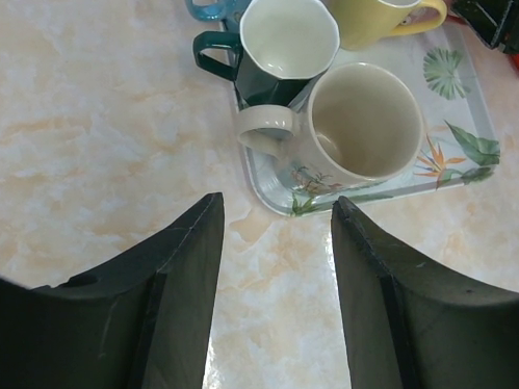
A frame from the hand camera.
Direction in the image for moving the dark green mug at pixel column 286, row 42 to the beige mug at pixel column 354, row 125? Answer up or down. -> Down.
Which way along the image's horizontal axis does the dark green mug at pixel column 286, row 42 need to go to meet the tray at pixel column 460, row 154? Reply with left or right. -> Right.
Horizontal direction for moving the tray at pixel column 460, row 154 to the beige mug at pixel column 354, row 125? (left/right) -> Left.
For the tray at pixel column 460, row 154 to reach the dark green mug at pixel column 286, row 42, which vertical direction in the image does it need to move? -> Up.
